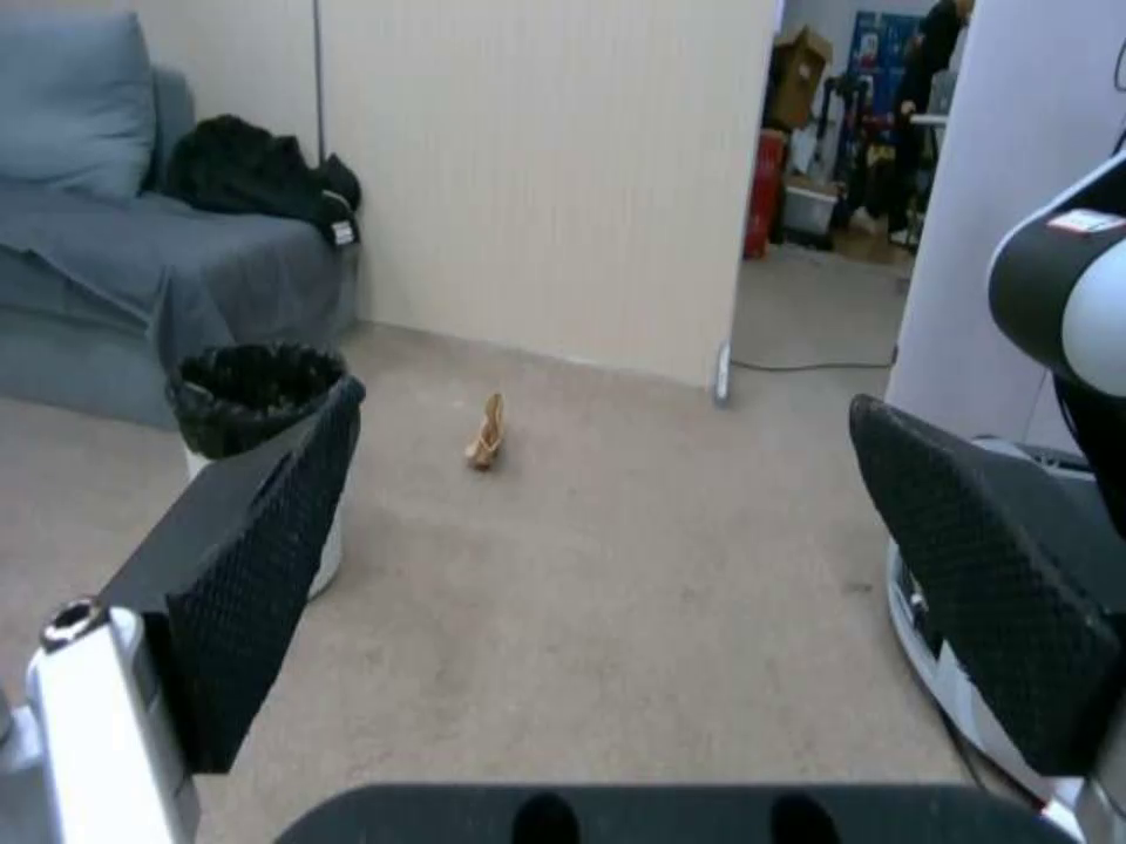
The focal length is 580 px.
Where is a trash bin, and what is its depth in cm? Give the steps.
Location: (271, 388)
Opposite edges: (178, 423), (323, 351)
Size in the image = √((323 − 178)² + (423 − 351)²) = 162 px
Actual size ≈ 23.6 cm
Depth = focal length × actual size ÷ size in the image = 580 × 23.6 ÷ 162 = 84.5 cm
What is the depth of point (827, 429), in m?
1.617
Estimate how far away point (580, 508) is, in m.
1.160
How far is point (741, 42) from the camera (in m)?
1.531
